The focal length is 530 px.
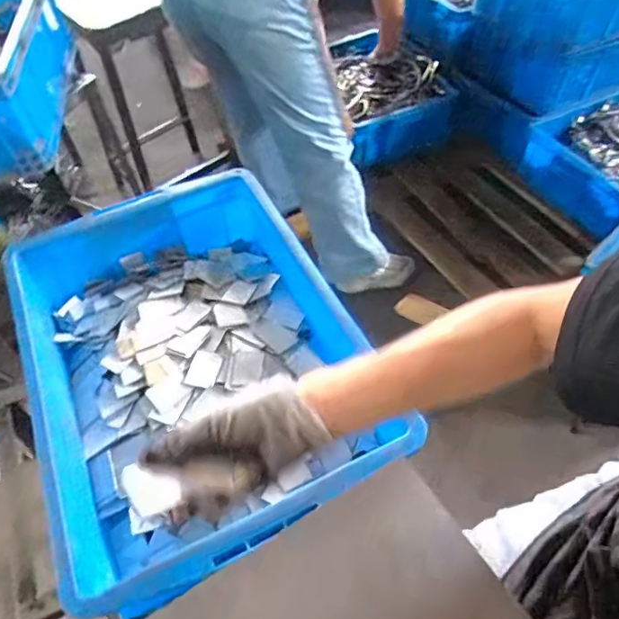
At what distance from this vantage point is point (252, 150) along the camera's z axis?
1.445 metres

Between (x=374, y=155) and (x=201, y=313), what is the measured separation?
133.3 centimetres

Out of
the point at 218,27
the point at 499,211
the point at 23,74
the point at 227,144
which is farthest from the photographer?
the point at 227,144

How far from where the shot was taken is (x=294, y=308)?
2.351 ft

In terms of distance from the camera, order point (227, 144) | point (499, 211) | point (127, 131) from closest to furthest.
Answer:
point (127, 131) < point (499, 211) < point (227, 144)

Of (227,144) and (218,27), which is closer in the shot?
(218,27)

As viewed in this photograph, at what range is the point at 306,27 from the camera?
3.716 ft

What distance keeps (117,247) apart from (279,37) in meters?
0.615

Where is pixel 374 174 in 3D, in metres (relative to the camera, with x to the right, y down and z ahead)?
(0.225, -0.470, 1.900)

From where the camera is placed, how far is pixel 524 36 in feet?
4.988

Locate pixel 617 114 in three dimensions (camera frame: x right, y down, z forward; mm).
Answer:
(890, -563, 1625)

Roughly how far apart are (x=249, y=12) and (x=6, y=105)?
0.527m

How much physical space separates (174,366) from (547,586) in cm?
43.3

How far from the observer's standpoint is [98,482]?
581 millimetres

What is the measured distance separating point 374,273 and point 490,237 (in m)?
0.376

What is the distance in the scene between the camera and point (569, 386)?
325 mm

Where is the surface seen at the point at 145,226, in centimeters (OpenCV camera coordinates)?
(-24.2, -12.2, 77.9)

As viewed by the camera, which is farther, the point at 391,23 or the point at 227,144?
the point at 227,144

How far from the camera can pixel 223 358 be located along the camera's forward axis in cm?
64.1

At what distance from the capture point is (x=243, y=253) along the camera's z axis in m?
0.807

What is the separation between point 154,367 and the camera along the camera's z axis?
24.95 inches

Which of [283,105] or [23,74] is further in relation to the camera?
[283,105]

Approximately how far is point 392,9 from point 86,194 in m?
1.170
